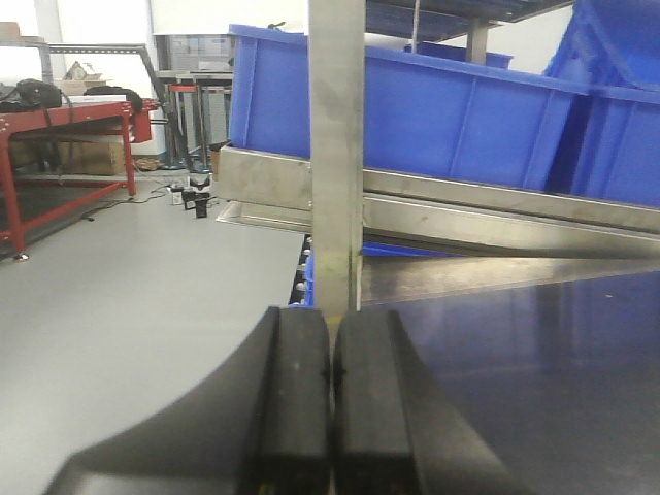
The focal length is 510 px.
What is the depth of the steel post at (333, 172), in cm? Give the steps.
Physical span ≈ 6.2 cm
Endpoints: (310, 172), (362, 172)
Span in pixels = 362 − 310 = 52 px
Depth = focal length × physical span ÷ span in pixels = 510 × 6.2 ÷ 52 = 60.8 cm
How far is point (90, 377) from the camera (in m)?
1.434
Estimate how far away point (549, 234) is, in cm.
65.0
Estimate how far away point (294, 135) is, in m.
0.693
